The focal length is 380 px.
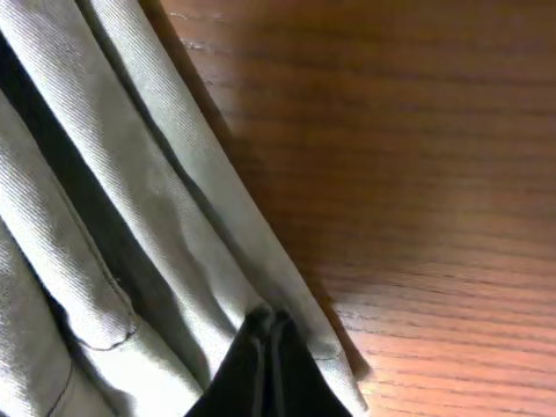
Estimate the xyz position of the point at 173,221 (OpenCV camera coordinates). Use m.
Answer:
(-0.023, 0.003, 0.080)

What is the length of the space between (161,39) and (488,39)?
0.06 meters

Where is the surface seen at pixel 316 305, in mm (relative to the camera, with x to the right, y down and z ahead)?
(9, 23, 89)

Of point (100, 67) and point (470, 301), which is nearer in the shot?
point (100, 67)

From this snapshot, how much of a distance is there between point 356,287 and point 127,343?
54mm

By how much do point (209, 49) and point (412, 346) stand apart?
0.09 m

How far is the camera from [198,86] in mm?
74

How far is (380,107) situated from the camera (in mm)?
74

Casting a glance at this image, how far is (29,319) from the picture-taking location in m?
0.08

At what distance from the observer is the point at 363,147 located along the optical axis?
3.04 inches

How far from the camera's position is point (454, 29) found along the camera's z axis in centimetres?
6.8

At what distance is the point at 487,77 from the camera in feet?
0.23

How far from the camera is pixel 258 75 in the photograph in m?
0.07

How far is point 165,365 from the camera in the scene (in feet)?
0.29

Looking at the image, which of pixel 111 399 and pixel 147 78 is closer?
pixel 147 78
